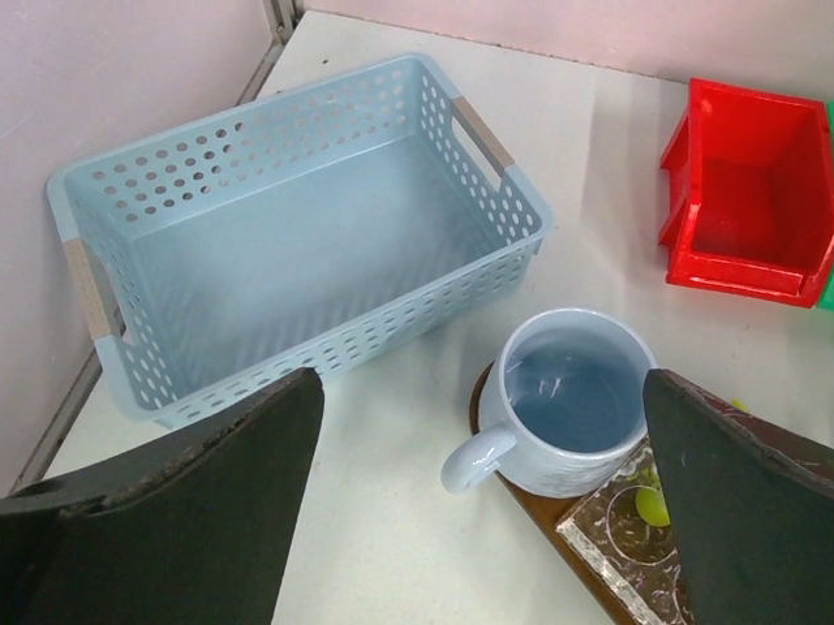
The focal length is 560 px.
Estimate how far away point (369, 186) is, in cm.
50.2
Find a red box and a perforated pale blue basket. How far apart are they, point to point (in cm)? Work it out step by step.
Red box: pixel (757, 224), depth ≈ 51.2 cm
Perforated pale blue basket: pixel (297, 228), depth ≈ 47.4 cm
Offset across the image ≈ 40.9 cm
Depth offset = 51.2 - 47.4 = 3.8 cm
Straight-line distance = √(offset across the image² + depth offset²) = √(40.9² + 3.8²) = 41.1 cm
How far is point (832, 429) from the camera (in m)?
0.430
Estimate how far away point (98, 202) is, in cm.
41.4
